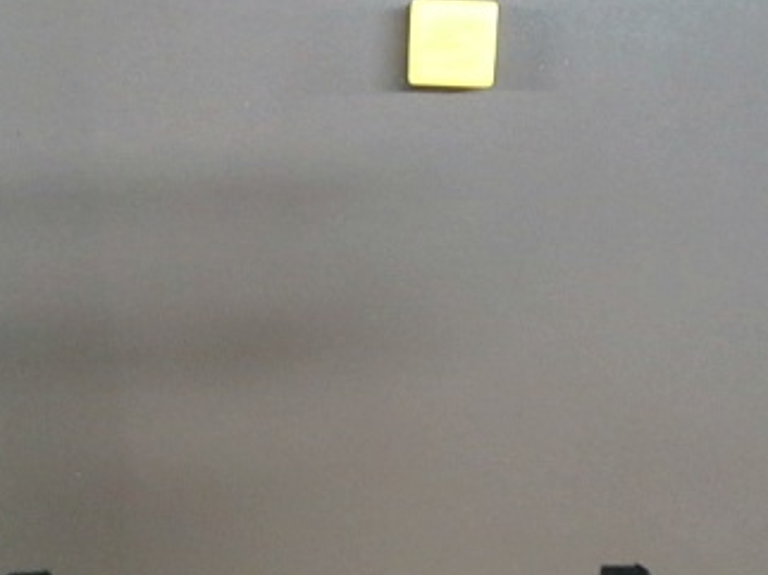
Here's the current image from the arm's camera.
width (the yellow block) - 51mm
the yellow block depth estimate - 542mm
